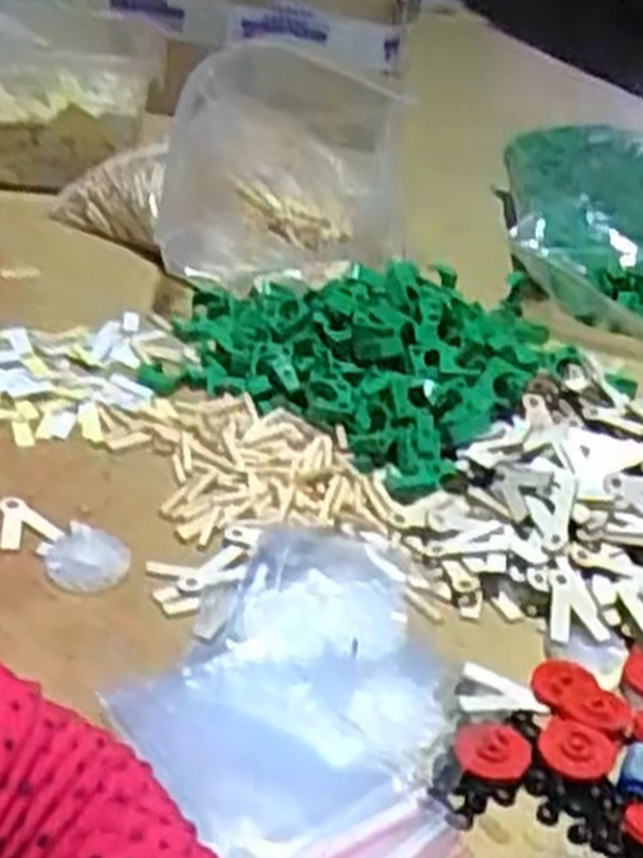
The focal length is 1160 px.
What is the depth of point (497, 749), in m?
0.497
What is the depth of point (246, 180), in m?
0.852
